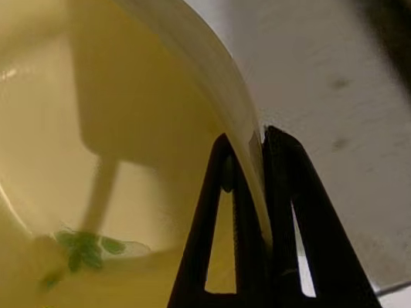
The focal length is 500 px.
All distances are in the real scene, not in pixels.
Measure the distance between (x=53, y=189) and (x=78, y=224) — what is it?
0.02m

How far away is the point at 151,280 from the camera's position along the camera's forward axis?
192 mm

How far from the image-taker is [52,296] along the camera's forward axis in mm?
196

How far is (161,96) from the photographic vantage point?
0.17 meters

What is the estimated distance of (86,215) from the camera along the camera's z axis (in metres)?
0.20

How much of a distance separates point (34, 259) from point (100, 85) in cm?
7.9

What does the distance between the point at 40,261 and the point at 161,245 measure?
0.169 ft

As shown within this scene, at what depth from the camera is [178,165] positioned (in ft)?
0.57

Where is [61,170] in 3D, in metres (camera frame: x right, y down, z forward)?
(-0.056, 0.006, 0.193)

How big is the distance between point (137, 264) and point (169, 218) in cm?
2.7

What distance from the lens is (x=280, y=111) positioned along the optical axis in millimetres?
339

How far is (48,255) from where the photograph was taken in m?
0.20

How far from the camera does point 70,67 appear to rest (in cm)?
17.6

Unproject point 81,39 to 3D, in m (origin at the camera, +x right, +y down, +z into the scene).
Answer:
(-0.042, -0.038, 0.169)

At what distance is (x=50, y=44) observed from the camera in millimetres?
174

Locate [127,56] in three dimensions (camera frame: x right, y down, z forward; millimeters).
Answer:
(-26, -32, 166)
